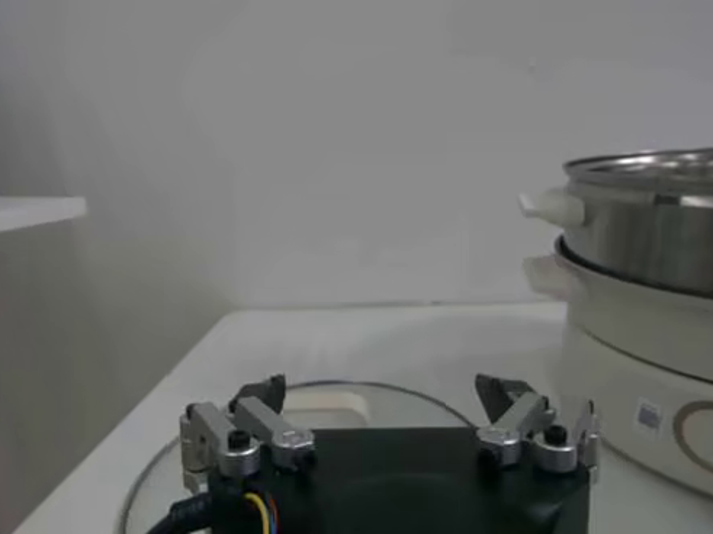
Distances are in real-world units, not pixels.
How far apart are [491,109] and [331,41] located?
0.779 ft

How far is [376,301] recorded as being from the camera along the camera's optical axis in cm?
74.5

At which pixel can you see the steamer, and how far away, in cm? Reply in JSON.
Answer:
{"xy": [702, 218], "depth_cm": 27.5}

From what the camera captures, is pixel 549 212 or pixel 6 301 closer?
pixel 549 212

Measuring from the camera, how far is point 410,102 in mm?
662

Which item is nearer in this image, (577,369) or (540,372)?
(577,369)

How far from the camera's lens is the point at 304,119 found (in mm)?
684

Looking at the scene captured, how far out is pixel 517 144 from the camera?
0.661m

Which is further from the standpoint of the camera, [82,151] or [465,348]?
[82,151]

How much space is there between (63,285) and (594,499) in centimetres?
81.8

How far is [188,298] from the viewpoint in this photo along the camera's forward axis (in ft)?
2.549

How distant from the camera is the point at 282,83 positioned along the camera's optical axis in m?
0.673

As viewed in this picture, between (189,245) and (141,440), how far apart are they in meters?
0.375

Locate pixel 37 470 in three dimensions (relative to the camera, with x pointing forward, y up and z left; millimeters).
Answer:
(909, -393, 618)

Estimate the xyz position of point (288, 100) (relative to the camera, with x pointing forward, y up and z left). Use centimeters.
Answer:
(67.9, 23.6, 9.7)

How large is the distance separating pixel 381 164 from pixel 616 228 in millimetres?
407

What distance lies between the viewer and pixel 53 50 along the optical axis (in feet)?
2.279

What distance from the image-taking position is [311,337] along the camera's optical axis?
64.1cm
